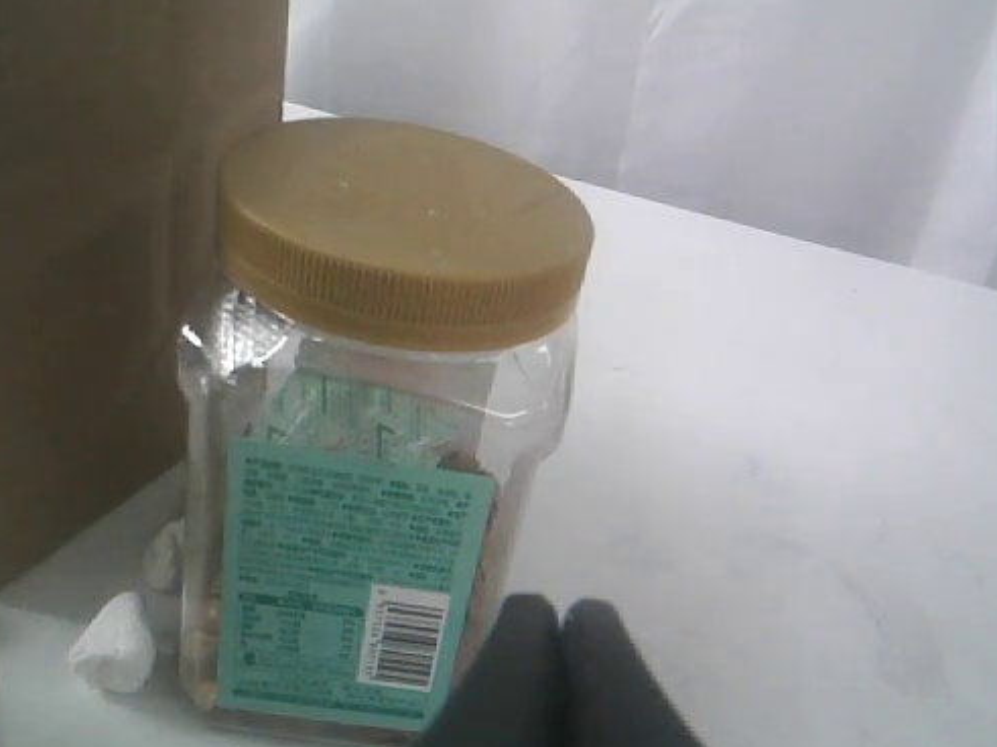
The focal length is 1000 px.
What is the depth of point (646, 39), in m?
0.71
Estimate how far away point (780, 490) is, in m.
0.45
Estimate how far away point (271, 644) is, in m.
0.27
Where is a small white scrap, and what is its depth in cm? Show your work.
Location: (110, 656)
Endpoints: (91, 686), (144, 619)
Apparent size = sqrt((144 - 91)^2 + (686 - 619)^2) = 85 px
Real size: about 2.5 cm
Depth = focal length * real size / apparent size = 1000 * 2.5 / 85 = 29.4 cm
